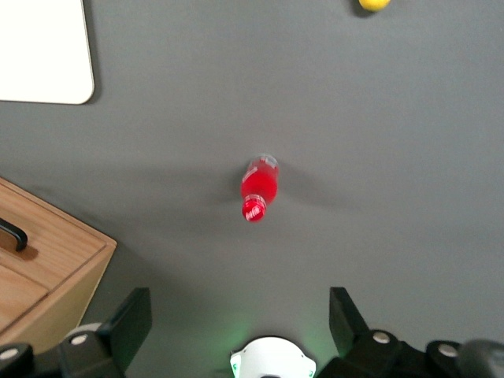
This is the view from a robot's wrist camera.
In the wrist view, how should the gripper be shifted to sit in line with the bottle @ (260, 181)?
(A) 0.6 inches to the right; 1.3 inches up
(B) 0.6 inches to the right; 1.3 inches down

(A) 0.6 inches to the right; 1.3 inches up

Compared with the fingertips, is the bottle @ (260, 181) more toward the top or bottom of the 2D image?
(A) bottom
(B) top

(B) top

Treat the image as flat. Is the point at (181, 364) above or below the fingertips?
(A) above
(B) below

(B) below

